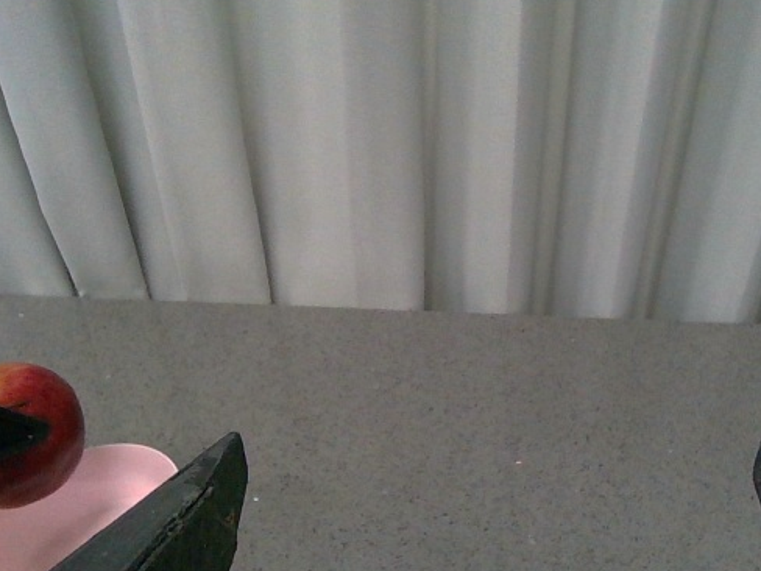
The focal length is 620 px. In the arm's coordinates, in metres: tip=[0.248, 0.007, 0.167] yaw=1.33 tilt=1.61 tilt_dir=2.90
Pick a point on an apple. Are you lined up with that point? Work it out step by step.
Apple: at (60, 429)
Where the gripper would land if it went straight down: below the picture
Gap right in the picture ≈ -0.196 m
Gap up in the picture ≈ 0.162 m
Picture right, in the arm's axes = (cos(yaw), sin(yaw)) = (cos(1.33), sin(1.33)) = (0.238, 0.971)
Picture up, in the arm's axes = (-sin(yaw), cos(yaw)) = (-0.971, 0.238)
Move = gap right × picture right + gap up × picture up = -0.196 × (0.238, 0.971) + 0.162 × (-0.971, 0.238) = (-0.204, -0.152) m
Goal = tip + move = (0.248, 0.007) + (-0.204, -0.152) = (0.044, -0.145) m
Distance to move = √((-0.204)² + (-0.152)²) = 0.254 m
Lined up (within 0.02 m)? 0.254 ≥ 0.02, so no
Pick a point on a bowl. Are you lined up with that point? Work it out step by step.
Bowl: at (80, 512)
Where the gripper would land if it went straight down: below the picture
Gap right in the picture ≈ -0.261 m
Gap up in the picture ≈ 0.233 m
Picture right, in the arm's axes = (cos(yaw), sin(yaw)) = (cos(1.33), sin(1.33)) = (0.238, 0.971)
Picture up, in the arm's axes = (-sin(yaw), cos(yaw)) = (-0.971, 0.238)
Move = gap right × picture right + gap up × picture up = -0.261 × (0.238, 0.971) + 0.233 × (-0.971, 0.238) = (-0.288, -0.198) m
Goal = tip + move = (0.248, 0.007) + (-0.288, -0.198) = (-0.040, -0.191) m
Distance to move = √((-0.288)² + (-0.198)²) = 0.349 m
Lined up (within 0.02 m)? 0.349 ≥ 0.02, so no
